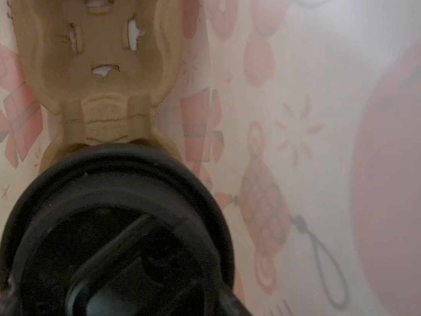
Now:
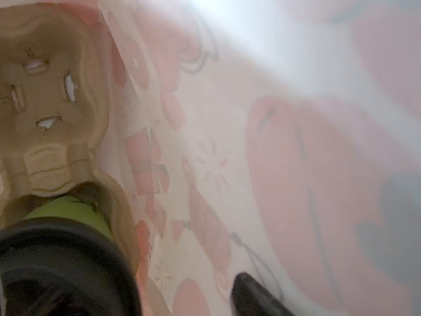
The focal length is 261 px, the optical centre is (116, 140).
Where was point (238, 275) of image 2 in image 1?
moved
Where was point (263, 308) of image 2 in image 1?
on the gripper
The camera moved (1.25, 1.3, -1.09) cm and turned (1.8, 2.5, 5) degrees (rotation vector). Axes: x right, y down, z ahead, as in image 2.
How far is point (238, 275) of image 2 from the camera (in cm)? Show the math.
Same point in image 1: it moved, so can't triangulate
Depth by eye ≈ 9.3 cm
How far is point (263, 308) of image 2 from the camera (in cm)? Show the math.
Same point in image 1: it moves with the camera, so can't triangulate
Depth by eye ≈ 7.6 cm
